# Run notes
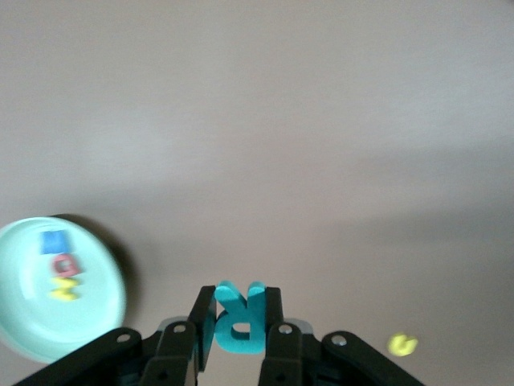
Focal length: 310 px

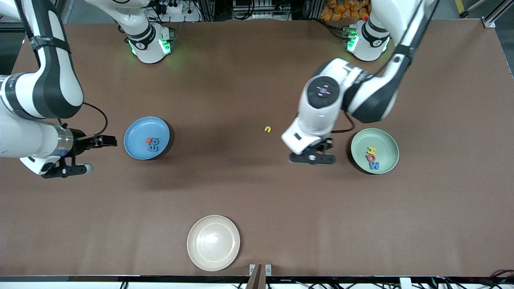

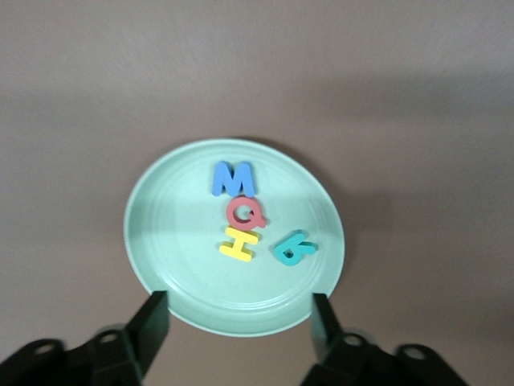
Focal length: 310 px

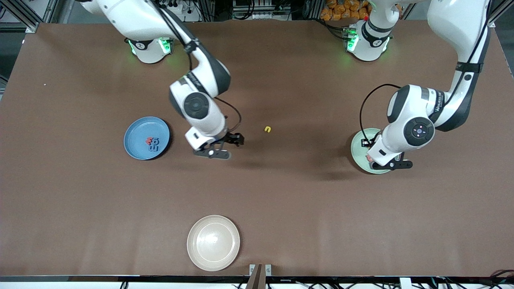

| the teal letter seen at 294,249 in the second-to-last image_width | 31 mm |
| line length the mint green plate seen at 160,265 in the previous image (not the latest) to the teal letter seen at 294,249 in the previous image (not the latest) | 135 mm |
